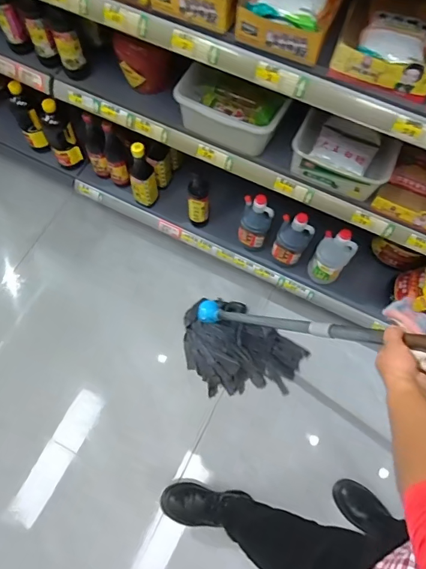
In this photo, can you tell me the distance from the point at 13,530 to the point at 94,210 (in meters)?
0.978

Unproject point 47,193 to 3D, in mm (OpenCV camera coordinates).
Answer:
(-623, -342, 1551)

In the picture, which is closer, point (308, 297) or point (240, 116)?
point (240, 116)

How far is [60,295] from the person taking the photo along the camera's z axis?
1.294 metres

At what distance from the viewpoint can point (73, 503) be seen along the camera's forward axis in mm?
1113

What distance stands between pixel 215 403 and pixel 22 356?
1.979ft

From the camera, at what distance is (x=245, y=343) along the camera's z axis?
1.264 meters

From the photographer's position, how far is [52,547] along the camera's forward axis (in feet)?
3.530

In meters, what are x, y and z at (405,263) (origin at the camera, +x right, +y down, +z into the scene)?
(0.528, -0.059, 1.157)

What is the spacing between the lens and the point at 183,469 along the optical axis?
1145mm

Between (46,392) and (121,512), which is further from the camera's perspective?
(46,392)

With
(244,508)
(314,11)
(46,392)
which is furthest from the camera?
(46,392)

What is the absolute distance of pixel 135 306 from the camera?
1324 millimetres

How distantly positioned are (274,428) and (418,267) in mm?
603

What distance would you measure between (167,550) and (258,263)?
0.806m

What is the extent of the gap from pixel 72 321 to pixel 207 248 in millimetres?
477

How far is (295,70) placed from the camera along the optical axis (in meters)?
0.704

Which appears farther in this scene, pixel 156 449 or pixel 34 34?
pixel 156 449

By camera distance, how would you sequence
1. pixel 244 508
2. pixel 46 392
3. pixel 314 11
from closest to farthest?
pixel 314 11 < pixel 244 508 < pixel 46 392

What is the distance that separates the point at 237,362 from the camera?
1.236m

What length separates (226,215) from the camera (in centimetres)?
124.6

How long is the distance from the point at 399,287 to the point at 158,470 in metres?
0.818

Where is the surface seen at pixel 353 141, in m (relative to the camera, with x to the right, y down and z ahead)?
(0.326, -0.332, 0.970)
